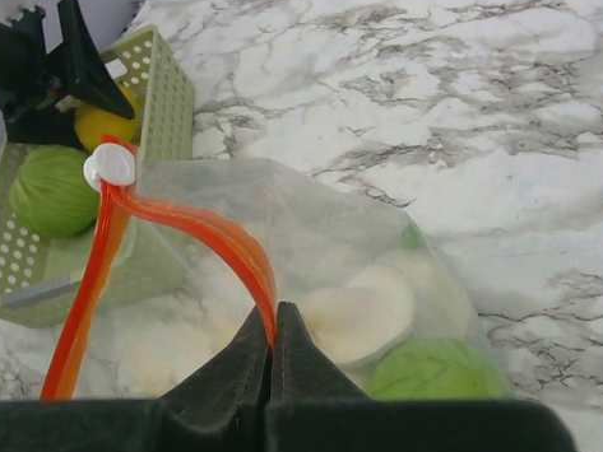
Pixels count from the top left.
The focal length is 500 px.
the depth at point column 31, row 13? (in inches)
It's 18.3in away.
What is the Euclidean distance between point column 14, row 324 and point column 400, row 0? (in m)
It's about 0.535m.
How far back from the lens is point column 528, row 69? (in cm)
About 41.5cm from the camera.
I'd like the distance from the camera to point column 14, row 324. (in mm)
Approximately 536mm.
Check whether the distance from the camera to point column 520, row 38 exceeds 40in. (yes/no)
No
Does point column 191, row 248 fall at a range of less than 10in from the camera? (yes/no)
No
